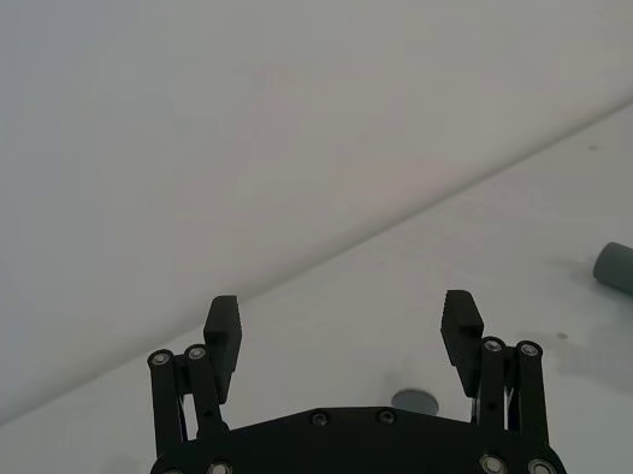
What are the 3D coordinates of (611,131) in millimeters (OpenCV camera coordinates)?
(343, -122, 543)

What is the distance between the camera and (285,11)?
288 mm

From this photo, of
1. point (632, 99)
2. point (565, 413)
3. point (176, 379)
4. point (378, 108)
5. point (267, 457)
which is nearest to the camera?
point (267, 457)

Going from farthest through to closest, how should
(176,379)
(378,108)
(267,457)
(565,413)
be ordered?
(378,108) → (565,413) → (176,379) → (267,457)

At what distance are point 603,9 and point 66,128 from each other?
0.492 meters

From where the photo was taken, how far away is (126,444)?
249 millimetres

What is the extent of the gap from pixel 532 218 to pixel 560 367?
168mm

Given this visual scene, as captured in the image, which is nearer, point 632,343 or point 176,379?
point 176,379

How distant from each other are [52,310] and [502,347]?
252 mm

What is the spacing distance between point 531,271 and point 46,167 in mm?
316

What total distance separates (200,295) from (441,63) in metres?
0.261

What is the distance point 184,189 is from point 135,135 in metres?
0.045

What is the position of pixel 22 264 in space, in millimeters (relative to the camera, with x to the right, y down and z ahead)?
(-160, 15, 258)

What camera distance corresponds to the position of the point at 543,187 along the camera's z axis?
442 millimetres

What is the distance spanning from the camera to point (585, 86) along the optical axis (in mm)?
506

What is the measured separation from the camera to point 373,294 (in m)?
0.328

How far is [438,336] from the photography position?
290mm

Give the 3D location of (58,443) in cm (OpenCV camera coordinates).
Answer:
(-14.1, 11.3, 25.6)

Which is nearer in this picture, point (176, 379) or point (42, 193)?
point (176, 379)

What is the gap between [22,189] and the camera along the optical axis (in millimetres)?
245

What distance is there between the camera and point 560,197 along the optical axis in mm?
426

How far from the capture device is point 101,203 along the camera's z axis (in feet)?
0.891

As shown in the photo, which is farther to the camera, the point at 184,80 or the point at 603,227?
the point at 603,227
